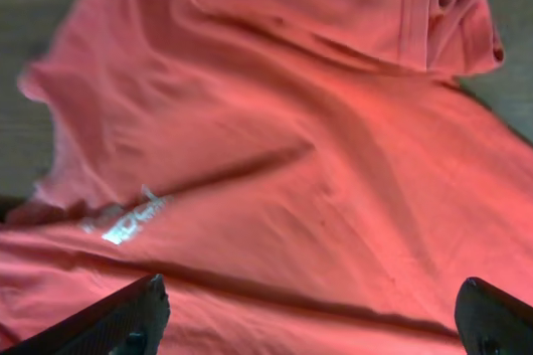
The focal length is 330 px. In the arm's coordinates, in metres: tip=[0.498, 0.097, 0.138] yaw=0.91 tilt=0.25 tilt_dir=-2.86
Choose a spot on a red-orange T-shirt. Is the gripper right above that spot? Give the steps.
Red-orange T-shirt: pixel (287, 170)
Spot straight below the gripper: (354, 164)
Offset right in the image: about -0.051 m
Offset up in the image: about -0.008 m
Image right, in the arm's axes = (cos(yaw), sin(yaw)) = (cos(0.91), sin(0.91)) = (0.614, 0.790)
Image up, in the arm's axes = (-sin(yaw), cos(yaw)) = (-0.790, 0.614)
Move = offset right * image right + offset up * image up = -0.051 * (0.614, 0.790) + (-0.008) * (-0.790, 0.614) = (-0.025, -0.045) m
New position = tip + move = (0.498, 0.097) + (-0.025, -0.045) = (0.473, 0.052) m
Length of the move = sqrt((-0.025)^2 + (-0.045)^2) = 0.051 m
Lined up (within 0.02 m)? 0.051 >= 0.02, so no
